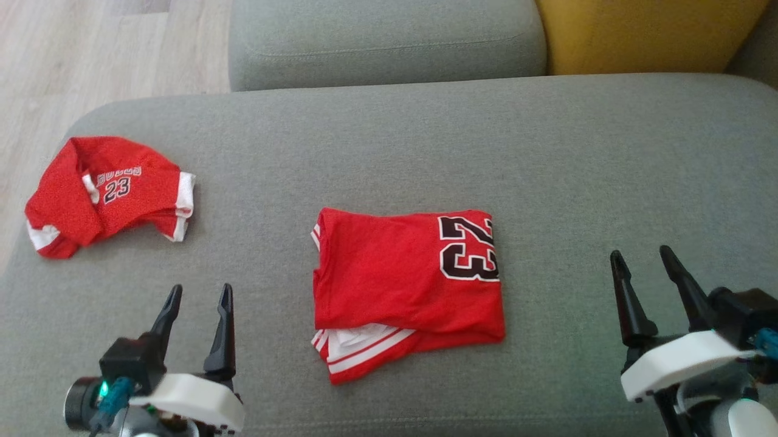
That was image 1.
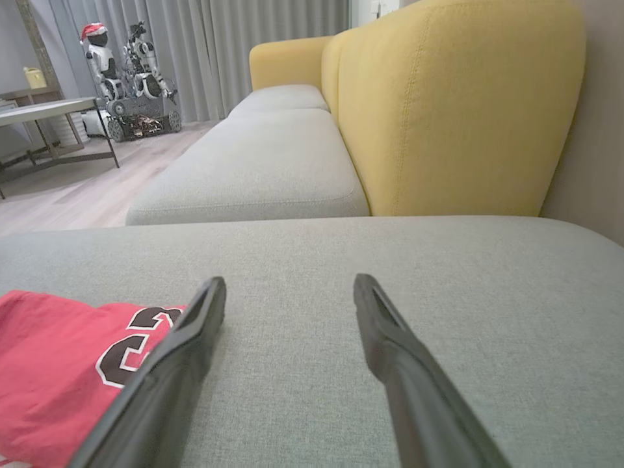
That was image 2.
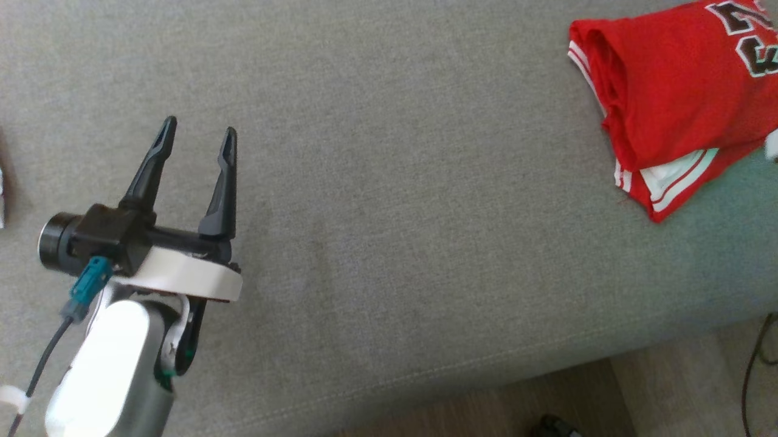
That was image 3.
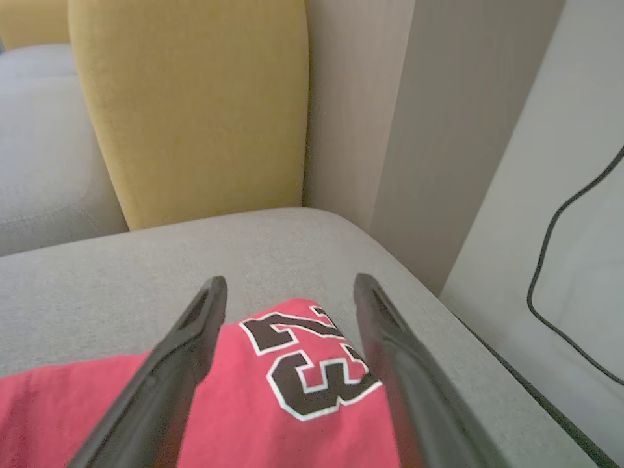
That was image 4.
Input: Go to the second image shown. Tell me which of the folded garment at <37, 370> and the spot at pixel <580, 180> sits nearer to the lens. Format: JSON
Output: {"estimate": "folded garment at <37, 370>"}
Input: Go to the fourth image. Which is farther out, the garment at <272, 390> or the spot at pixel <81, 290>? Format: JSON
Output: {"estimate": "spot at pixel <81, 290>"}
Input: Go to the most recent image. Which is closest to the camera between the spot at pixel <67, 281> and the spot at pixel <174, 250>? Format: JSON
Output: {"estimate": "spot at pixel <67, 281>"}
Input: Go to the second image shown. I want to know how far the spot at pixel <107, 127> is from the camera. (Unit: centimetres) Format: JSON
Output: {"estimate_cm": 305.1}
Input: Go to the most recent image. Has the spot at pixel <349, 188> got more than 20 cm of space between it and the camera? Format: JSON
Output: {"estimate": true}
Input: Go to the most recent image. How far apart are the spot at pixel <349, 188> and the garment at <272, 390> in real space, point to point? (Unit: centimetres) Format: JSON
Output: {"estimate_cm": 38.1}
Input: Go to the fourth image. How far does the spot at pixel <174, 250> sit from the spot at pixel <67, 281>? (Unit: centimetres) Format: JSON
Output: {"estimate_cm": 10.1}
